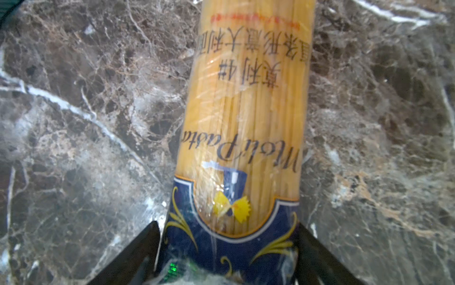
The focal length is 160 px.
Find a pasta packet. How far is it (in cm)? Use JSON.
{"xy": [231, 224], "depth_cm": 6.3}
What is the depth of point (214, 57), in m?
0.084
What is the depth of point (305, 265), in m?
0.076
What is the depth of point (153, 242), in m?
0.083
